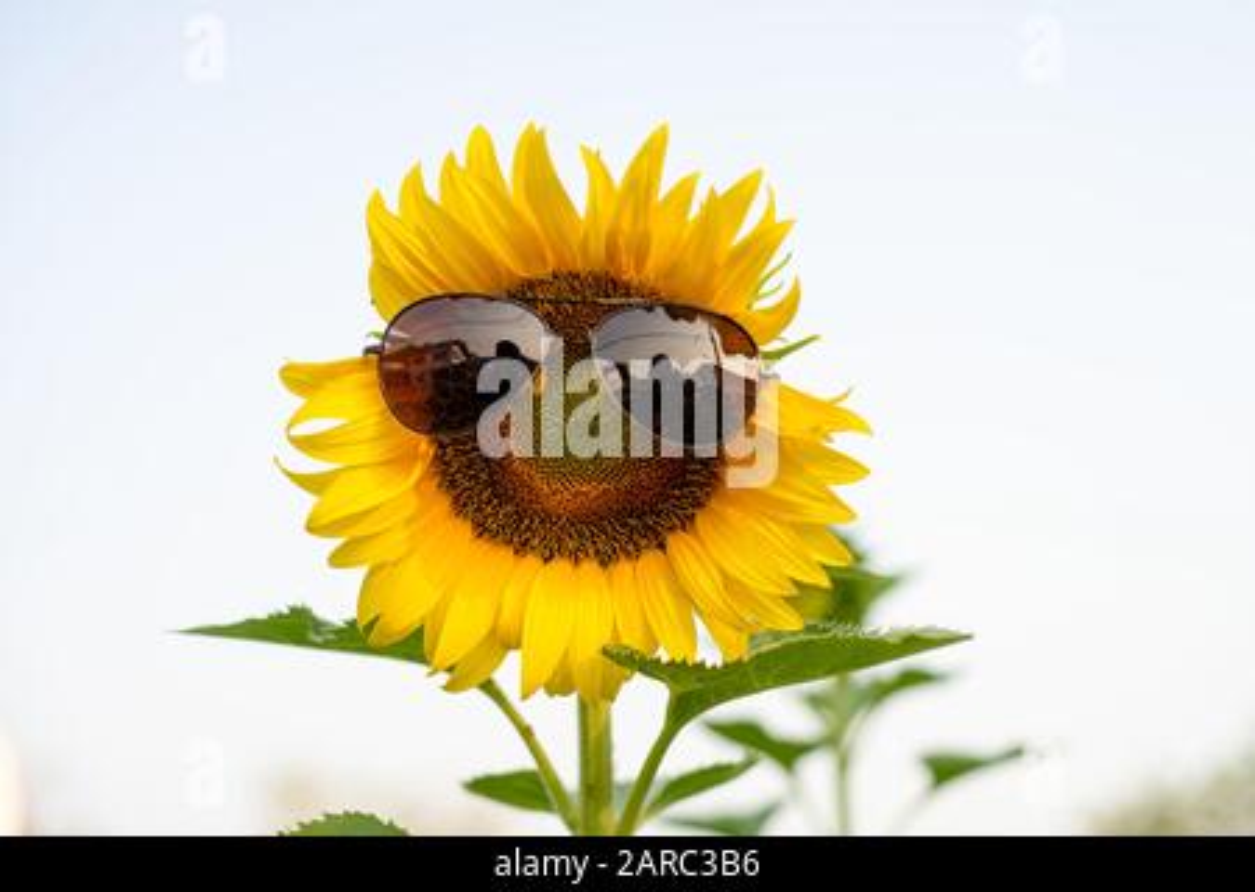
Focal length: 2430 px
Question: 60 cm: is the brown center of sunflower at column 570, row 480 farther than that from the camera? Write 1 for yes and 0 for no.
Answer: 1

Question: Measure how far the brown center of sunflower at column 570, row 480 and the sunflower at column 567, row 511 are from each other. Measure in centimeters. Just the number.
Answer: 1.4

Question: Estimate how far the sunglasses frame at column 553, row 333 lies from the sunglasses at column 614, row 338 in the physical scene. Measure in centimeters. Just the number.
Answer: 3.2

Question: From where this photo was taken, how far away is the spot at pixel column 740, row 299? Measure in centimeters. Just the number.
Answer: 87.6

